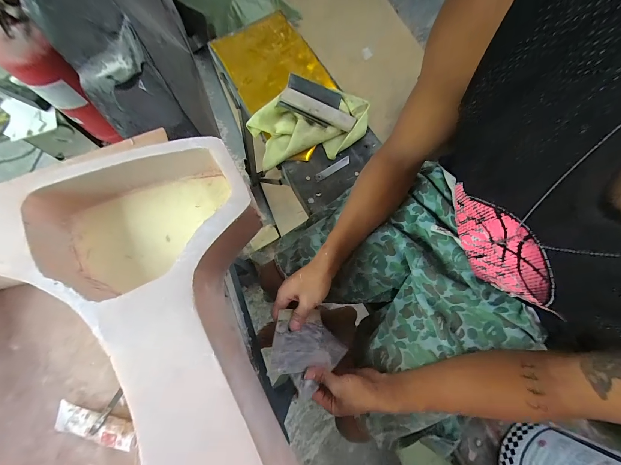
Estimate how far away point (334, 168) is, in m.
0.641
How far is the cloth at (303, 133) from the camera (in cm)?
65.9
